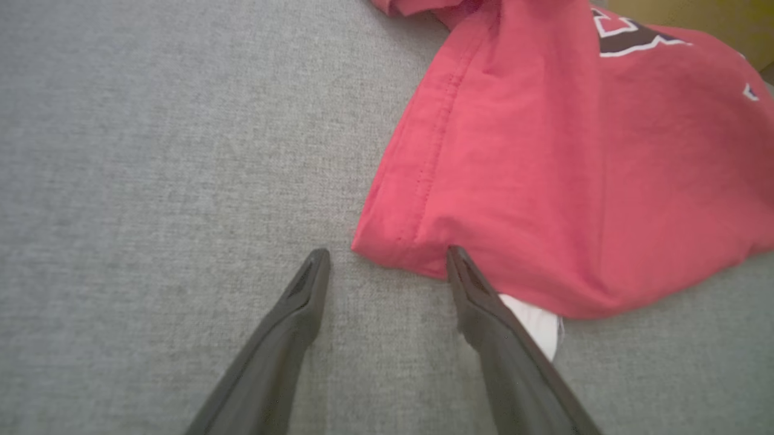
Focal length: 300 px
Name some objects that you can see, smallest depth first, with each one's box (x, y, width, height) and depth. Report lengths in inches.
- white fabric piece: [499, 294, 60, 67]; 4.1 in
- red t-shirt: [353, 0, 421, 318]; 4.5 in

